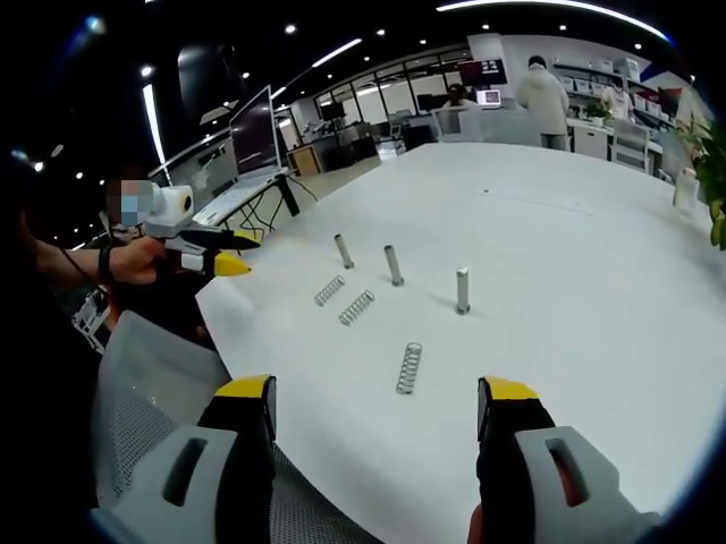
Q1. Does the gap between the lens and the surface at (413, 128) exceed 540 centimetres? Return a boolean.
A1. False

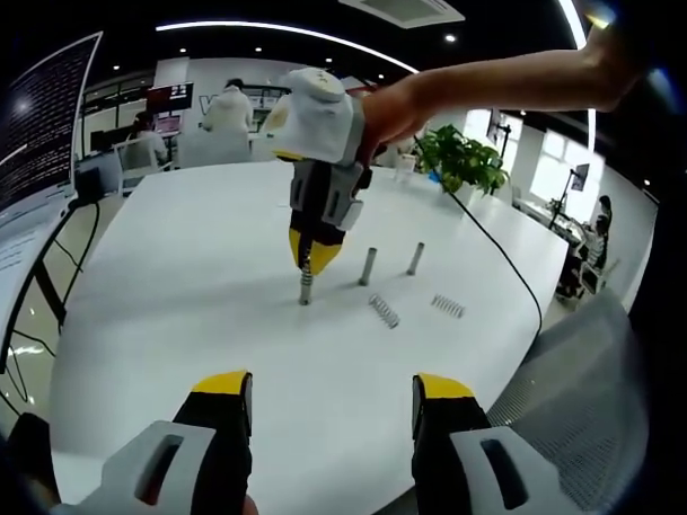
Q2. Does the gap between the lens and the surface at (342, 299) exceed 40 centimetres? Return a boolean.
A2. False

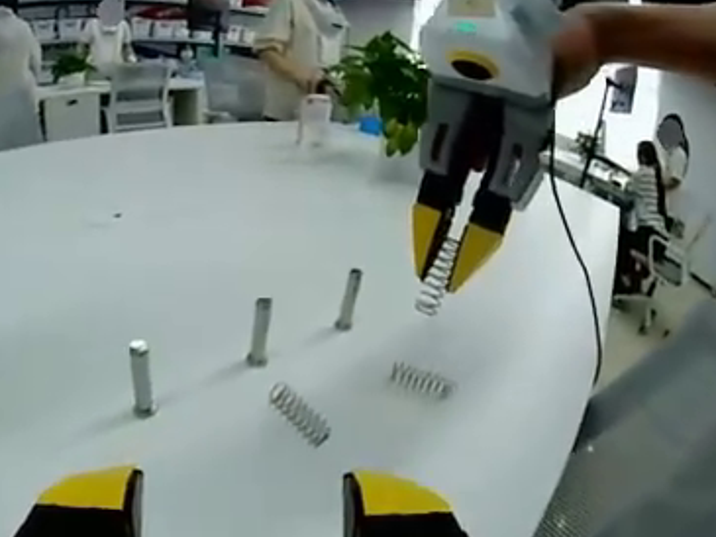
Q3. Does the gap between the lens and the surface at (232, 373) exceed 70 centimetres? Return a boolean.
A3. False

